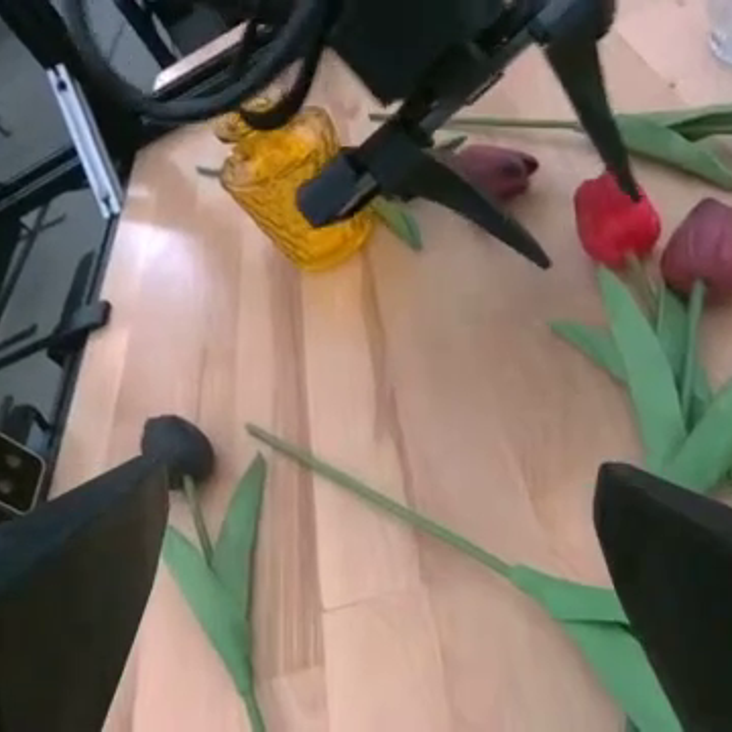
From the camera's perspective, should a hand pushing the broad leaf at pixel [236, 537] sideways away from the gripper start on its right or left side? Right.
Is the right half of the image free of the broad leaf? Yes.
